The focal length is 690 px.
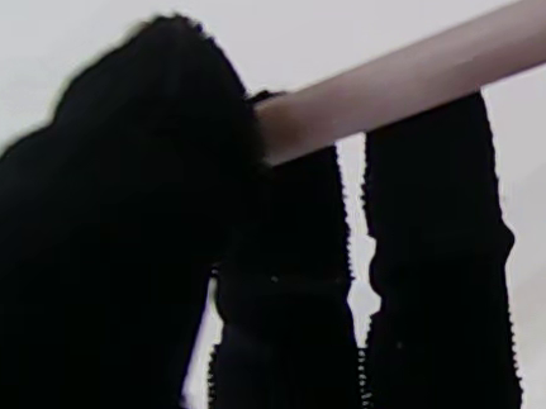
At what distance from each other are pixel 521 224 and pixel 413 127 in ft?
0.957

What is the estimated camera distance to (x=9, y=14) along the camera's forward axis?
15.95 inches

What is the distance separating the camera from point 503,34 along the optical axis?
0.273 feet

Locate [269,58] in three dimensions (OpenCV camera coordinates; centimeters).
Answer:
(0.1, -7.4, 37.6)

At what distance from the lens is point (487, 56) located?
0.084 meters

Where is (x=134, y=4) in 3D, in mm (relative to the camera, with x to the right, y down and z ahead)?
(-65, -99, 388)

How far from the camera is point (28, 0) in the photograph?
1.316 feet

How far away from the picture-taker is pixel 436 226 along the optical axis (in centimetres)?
10.0

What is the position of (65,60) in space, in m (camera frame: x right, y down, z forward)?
(-0.102, -0.072, 0.403)

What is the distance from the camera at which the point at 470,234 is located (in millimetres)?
100

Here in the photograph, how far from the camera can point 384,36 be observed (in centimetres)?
36.0

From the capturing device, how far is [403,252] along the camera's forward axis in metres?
0.101

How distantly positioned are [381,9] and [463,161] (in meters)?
0.277

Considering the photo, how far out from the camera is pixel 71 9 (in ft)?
1.303
